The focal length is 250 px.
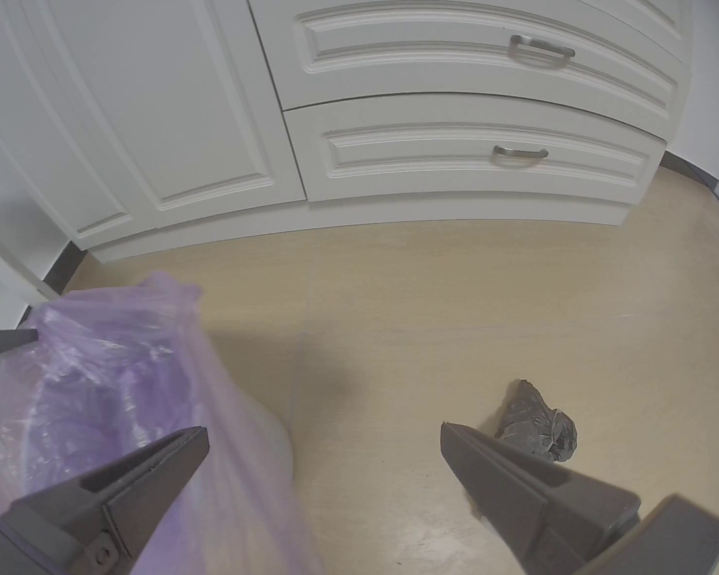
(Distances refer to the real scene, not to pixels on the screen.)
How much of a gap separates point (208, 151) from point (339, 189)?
25.8cm

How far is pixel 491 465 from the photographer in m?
0.062

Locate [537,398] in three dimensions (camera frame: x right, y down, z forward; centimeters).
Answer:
(23.8, 13.9, 28.5)

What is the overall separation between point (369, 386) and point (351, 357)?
5.1 centimetres

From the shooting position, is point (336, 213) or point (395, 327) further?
point (336, 213)

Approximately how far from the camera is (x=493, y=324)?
1.278ft

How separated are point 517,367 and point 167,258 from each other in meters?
0.814

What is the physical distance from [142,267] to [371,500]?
0.777 metres

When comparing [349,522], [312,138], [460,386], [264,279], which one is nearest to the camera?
[349,522]

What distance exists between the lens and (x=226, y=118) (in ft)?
1.115

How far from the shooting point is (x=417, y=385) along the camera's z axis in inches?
13.43

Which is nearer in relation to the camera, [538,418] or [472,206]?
[538,418]

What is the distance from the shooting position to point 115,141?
315 millimetres

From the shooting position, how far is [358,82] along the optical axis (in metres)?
0.316

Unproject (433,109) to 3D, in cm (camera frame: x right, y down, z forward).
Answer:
(12.2, -27.4, 35.0)

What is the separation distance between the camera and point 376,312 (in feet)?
1.378

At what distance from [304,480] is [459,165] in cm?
55.2

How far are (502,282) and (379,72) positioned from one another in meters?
0.391

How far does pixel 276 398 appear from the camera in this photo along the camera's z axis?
1.114ft

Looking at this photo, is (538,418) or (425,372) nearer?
(538,418)

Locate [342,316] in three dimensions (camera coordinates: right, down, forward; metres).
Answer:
(-0.028, 0.047, 0.420)

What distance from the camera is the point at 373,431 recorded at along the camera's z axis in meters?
0.306

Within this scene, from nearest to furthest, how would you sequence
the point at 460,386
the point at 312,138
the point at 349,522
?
the point at 349,522
the point at 460,386
the point at 312,138
